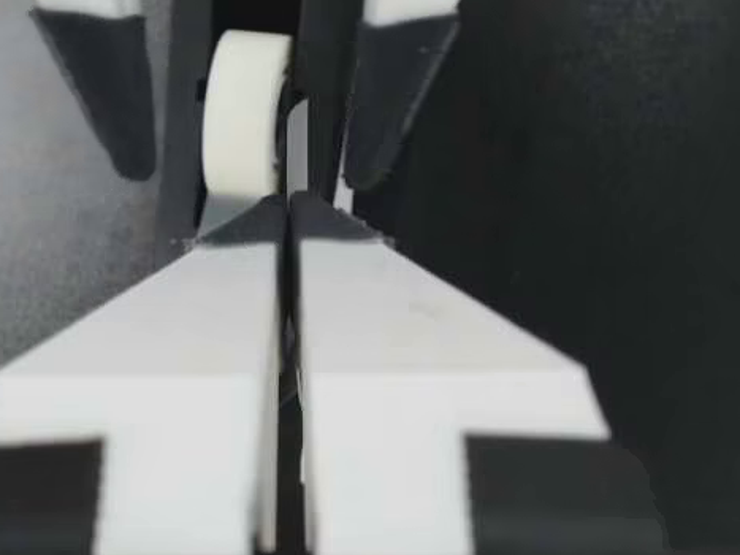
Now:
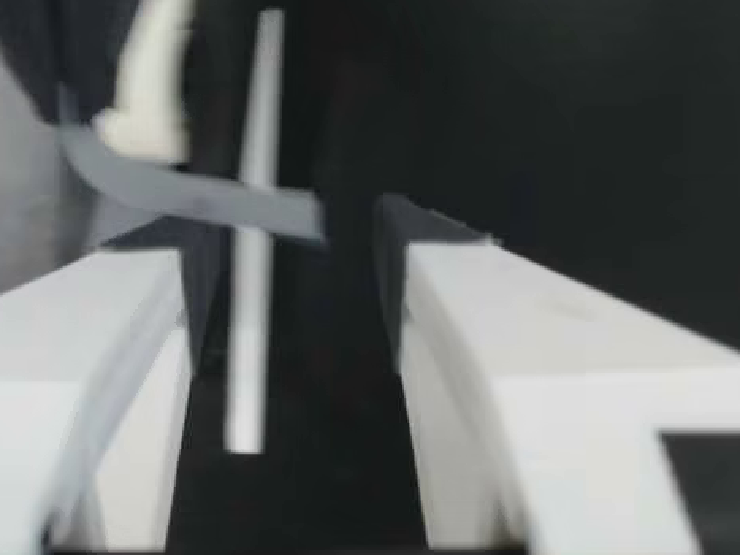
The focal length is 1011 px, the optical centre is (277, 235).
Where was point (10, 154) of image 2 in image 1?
[90, 181]
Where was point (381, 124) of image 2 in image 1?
[455, 173]
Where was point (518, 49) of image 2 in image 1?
[593, 109]
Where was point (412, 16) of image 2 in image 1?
[491, 71]
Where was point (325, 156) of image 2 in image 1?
[399, 201]
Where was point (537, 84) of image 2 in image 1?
[610, 144]
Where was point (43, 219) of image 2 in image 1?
[119, 246]
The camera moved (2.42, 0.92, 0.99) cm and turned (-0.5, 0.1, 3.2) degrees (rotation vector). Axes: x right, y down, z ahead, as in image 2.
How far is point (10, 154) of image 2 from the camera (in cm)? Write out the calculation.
In image 1: (90, 181)
Lens distortion: small
With the camera's turn undone = (90, 181) rotated by (0.5, -0.1, -3.2) degrees = (85, 183)
Disparity in x = 85 − 10 = 75 px
Pixels from centre = 85 − 277 = -192 px
Depth = (focal length × move right − pixels from centre × move ahead) ÷ disparity = (1011 × 2.42 − (-192) × 0.99) ÷ 75 = (2446.62 − (-190.08)) ÷ 75 = 2636.7 ÷ 75 = 35.2 cm
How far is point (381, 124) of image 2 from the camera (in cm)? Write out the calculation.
In image 1: (455, 173)
Lens distortion: small
With the camera's turn undone = (455, 173) rotated by (0.5, -0.1, -3.2) degrees = (449, 154)
Disparity in x = 449 − 381 = 68 px
Pixels from centre = 449 − 277 = 172 px
Depth = (focal length × move right − pixels from centre × move ahead) ÷ disparity = (1011 × 2.42 − 172 × 0.99) ÷ 68 = (2446.62 − 170.28) ÷ 68 = 2276.34 ÷ 68 = 33.5 cm
